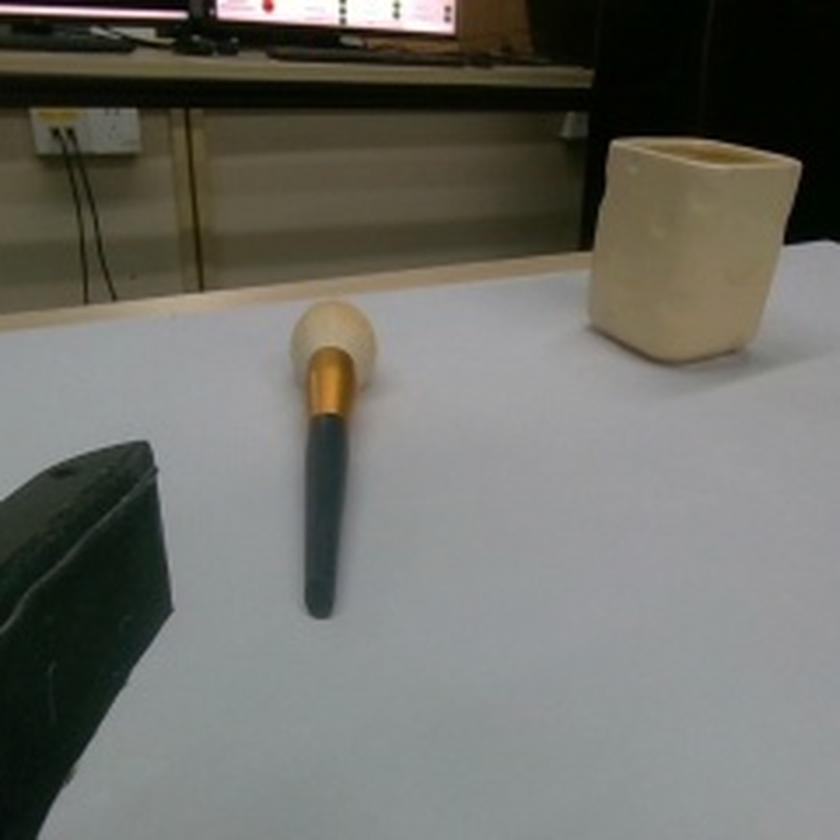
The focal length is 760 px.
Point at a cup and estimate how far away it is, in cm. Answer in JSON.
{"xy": [694, 204], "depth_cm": 37.6}
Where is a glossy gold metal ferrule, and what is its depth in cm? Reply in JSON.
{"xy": [330, 365], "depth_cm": 33.2}
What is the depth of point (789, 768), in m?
0.195
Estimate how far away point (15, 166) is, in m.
1.292
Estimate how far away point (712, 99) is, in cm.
145.0
